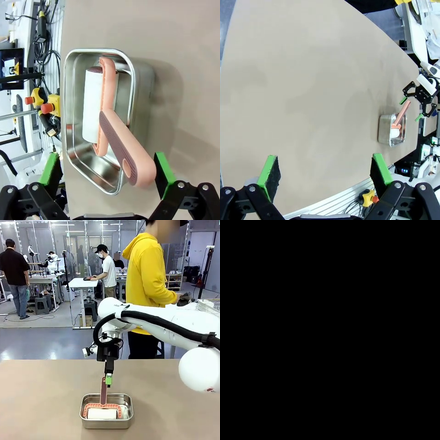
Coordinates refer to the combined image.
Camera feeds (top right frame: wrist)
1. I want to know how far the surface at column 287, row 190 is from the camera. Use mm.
325 mm
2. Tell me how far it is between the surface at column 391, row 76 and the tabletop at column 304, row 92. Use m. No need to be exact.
0.49 m
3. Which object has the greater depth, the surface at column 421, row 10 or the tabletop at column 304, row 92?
the surface at column 421, row 10
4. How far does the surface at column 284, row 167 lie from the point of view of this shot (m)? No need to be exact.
0.32 m
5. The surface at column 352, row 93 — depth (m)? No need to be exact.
0.48 m
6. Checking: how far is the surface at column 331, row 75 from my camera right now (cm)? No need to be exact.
42 cm
